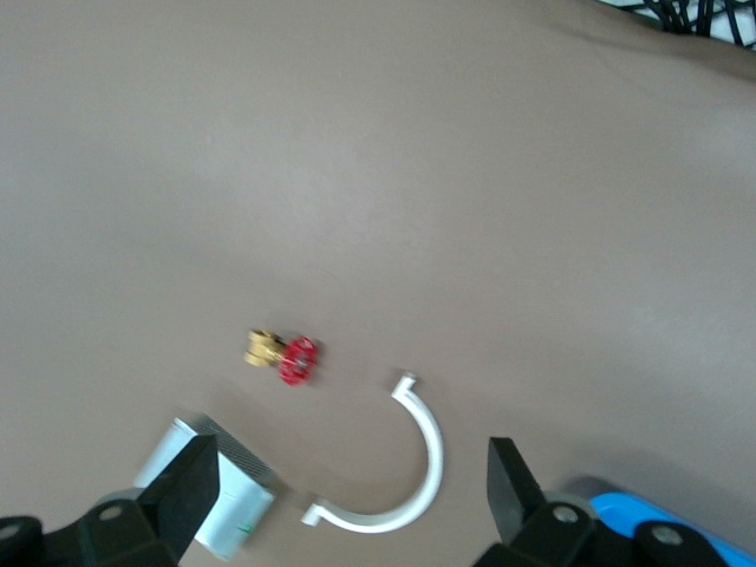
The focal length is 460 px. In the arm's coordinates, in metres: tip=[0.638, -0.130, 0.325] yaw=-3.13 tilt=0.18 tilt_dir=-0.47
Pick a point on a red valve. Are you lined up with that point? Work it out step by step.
Red valve: pixel (288, 356)
Going straight down, the gripper lands at: (423, 345)
Error right in the image ≈ -0.132 m
Error up in the image ≈ -0.005 m
Image right, in the arm's axes = (cos(yaw), sin(yaw)) = (cos(-3.13), sin(-3.13)) = (-1.000, -0.012)
Image up, in the arm's axes = (-sin(yaw), cos(yaw)) = (0.012, -1.000)
Move = error right × image right + error up × image up = -0.132 × (-1.000, -0.012) + (-0.005) × (0.012, -1.000) = (0.132, 0.007) m
Goal = tip + move = (0.638, -0.130) + (0.132, 0.007) = (0.770, -0.123) m
Length of the move = √(0.132² + 0.007²) = 0.132 m
Lined up (within 0.02 m)? 0.132 ≥ 0.02, so no
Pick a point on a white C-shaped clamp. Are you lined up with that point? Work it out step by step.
White C-shaped clamp: pixel (430, 483)
Going straight down, the gripper lands at: (423, 345)
Error right in the image ≈ 0.006 m
Error up in the image ≈ -0.139 m
Image right, in the arm's axes = (cos(yaw), sin(yaw)) = (cos(-3.13), sin(-3.13)) = (-1.000, -0.012)
Image up, in the arm's axes = (-sin(yaw), cos(yaw)) = (0.012, -1.000)
Move = error right × image right + error up × image up = 0.006 × (-1.000, -0.012) + (-0.139) × (0.012, -1.000) = (-0.008, 0.139) m
Goal = tip + move = (0.638, -0.130) + (-0.008, 0.139) = (0.630, 0.009) m
Length of the move = √((-0.008)² + 0.139²) = 0.139 m
Lined up (within 0.02 m)? 0.139 ≥ 0.02, so no
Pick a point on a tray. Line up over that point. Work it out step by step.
Tray: pixel (617, 510)
Going straight down, the gripper lands at: (423, 345)
Error right in the image ≈ 0.191 m
Error up in the image ≈ -0.166 m
Image right, in the arm's axes = (cos(yaw), sin(yaw)) = (cos(-3.13), sin(-3.13)) = (-1.000, -0.012)
Image up, in the arm's axes = (-sin(yaw), cos(yaw)) = (0.012, -1.000)
Move = error right × image right + error up × image up = 0.191 × (-1.000, -0.012) + (-0.166) × (0.012, -1.000) = (-0.193, 0.164) m
Goal = tip + move = (0.638, -0.130) + (-0.193, 0.164) = (0.445, 0.034) m
Length of the move = √((-0.193)² + 0.164²) = 0.253 m
Lined up before the move (within 0.02 m)? 0.253 ≥ 0.02, so no
